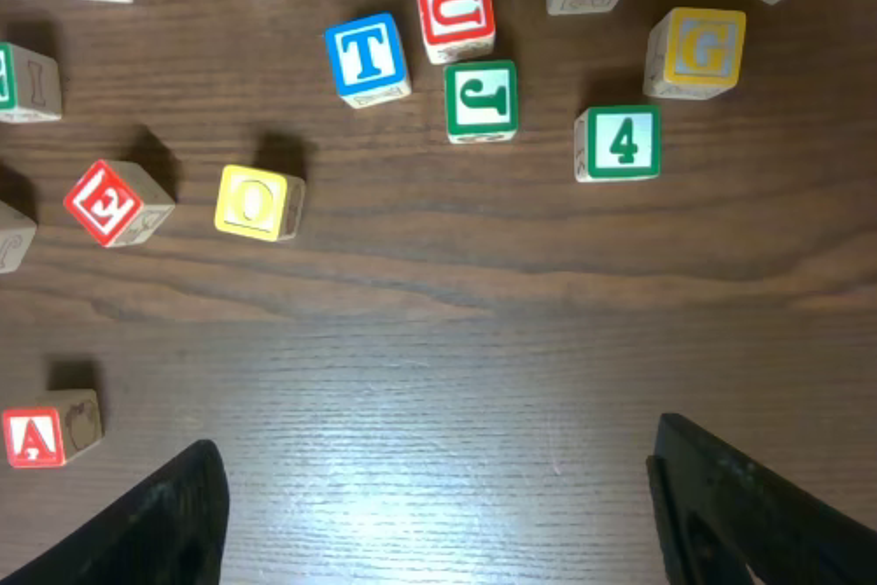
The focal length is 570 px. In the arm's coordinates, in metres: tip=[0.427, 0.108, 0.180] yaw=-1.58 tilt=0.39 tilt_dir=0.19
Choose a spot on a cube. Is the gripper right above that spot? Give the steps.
Cube: pixel (694, 58)
Going straight down, the gripper lands at: (453, 321)
Offset right in the image ~ 0.099 m
Offset up in the image ~ 0.115 m
Image right, in the arm's axes = (cos(yaw), sin(yaw)) = (cos(-1.58), sin(-1.58)) = (-0.009, -1.000)
Image up, in the arm's axes = (-sin(yaw), cos(yaw)) = (1.000, -0.009)
Move = offset right * image right + offset up * image up = 0.099 * (-0.009, -1.000) + 0.115 * (1.000, -0.009) = (0.114, -0.100) m
New position = tip + move = (0.427, 0.108) + (0.114, -0.100) = (0.541, 0.008) m
Distance to move = sqrt(0.114**2 + (-0.100)**2) = 0.152 m
Lined up (within 0.02 m)? 0.152 >= 0.02, so no
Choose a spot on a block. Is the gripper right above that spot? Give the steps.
Block: pixel (261, 193)
Going straight down, the gripper lands at: (453, 321)
Offset right in the image ~ -0.086 m
Offset up in the image ~ 0.060 m
Image right, in the arm's axes = (cos(yaw), sin(yaw)) = (cos(-1.58), sin(-1.58)) = (-0.009, -1.000)
Image up, in the arm's axes = (-sin(yaw), cos(yaw)) = (1.000, -0.009)
Move = offset right * image right + offset up * image up = -0.086 * (-0.009, -1.000) + 0.060 * (1.000, -0.009) = (0.061, 0.085) m
New position = tip + move = (0.427, 0.108) + (0.061, 0.085) = (0.488, 0.193) m
Distance to move = sqrt(0.061**2 + 0.085**2) = 0.105 m
Lined up (within 0.02 m)? 0.105 >= 0.02, so no
